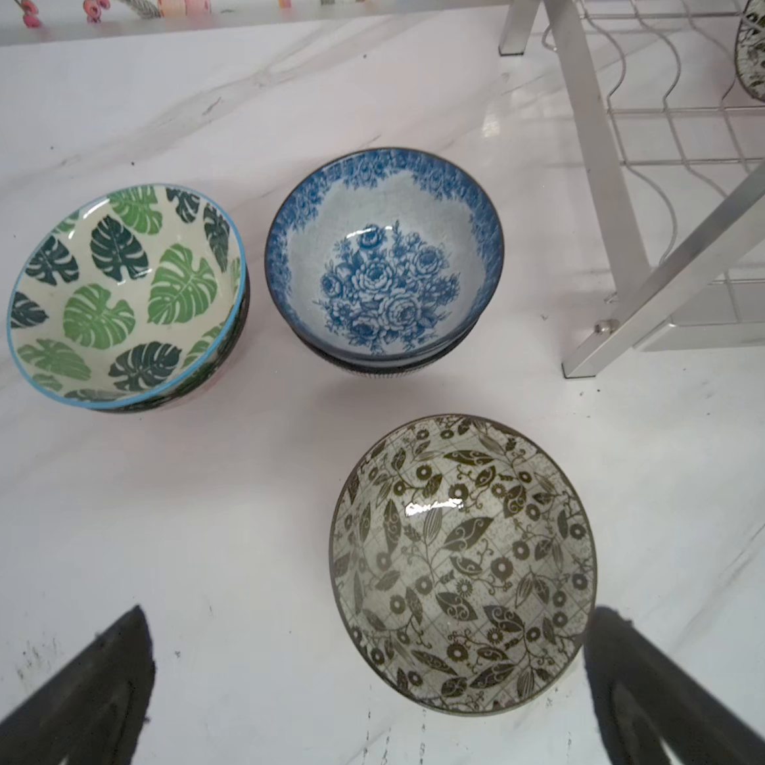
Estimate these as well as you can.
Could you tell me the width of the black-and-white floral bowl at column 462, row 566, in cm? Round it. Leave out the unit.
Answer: 11
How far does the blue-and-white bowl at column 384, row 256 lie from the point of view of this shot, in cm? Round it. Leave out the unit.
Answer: 27
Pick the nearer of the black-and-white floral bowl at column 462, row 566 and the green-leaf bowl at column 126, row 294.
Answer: black-and-white floral bowl
